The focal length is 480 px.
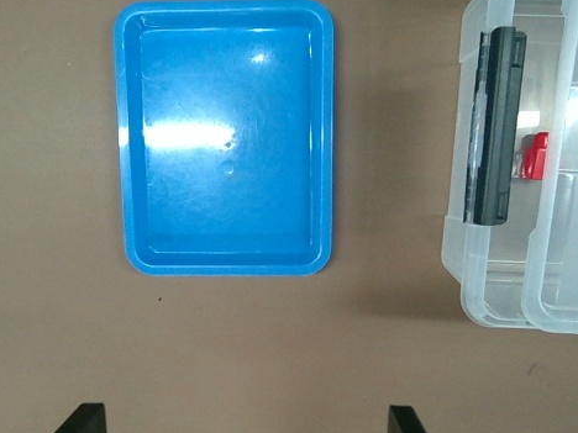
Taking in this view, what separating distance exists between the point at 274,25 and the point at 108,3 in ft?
0.686

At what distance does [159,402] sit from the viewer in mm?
658

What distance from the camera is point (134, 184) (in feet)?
1.991

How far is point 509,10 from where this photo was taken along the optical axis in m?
0.445

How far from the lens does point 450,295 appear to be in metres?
0.641

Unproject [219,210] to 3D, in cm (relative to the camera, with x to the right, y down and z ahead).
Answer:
(-9.2, -0.7, 62.9)

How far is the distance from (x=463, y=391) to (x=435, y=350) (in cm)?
7.4

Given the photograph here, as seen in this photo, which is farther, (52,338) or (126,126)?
(52,338)

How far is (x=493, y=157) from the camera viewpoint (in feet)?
1.490

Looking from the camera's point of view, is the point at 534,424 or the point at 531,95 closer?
the point at 531,95

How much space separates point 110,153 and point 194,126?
4.57 inches

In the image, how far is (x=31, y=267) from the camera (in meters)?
0.638

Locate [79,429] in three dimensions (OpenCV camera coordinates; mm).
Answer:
(-58, 59, 126)

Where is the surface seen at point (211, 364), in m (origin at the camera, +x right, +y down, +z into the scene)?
(-0.108, 0.207, 0.651)

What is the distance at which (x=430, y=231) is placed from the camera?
63.3 cm

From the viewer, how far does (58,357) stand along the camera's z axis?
2.135 feet

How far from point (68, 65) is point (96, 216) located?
0.634 feet

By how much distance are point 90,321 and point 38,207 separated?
0.168 meters

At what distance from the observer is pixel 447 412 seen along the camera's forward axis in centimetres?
65.8

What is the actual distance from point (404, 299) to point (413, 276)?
0.106 feet
